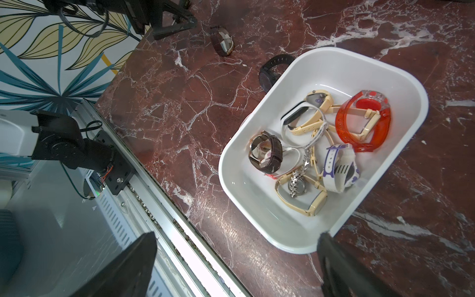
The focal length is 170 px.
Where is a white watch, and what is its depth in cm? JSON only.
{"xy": [340, 174], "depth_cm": 22.3}
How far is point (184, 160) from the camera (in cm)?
35.2
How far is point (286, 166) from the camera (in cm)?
25.6
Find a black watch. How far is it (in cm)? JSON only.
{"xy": [268, 77], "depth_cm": 28.5}
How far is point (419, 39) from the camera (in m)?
0.257
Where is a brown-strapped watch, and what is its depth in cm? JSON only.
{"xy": [221, 40], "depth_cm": 35.8}
